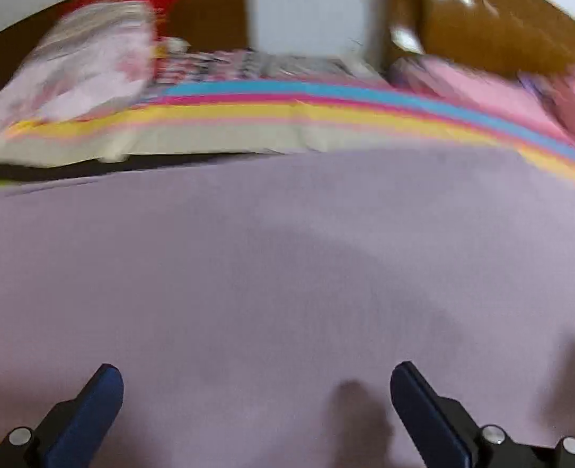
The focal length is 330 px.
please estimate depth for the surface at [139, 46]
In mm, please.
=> 859 mm
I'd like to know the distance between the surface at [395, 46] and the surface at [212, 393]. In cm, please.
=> 150.2 cm
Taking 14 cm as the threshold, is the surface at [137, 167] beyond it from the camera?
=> yep
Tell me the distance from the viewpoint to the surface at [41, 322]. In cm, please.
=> 13.7 cm
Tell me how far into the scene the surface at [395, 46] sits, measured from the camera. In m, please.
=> 1.215 m
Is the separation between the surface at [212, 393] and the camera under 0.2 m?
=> yep
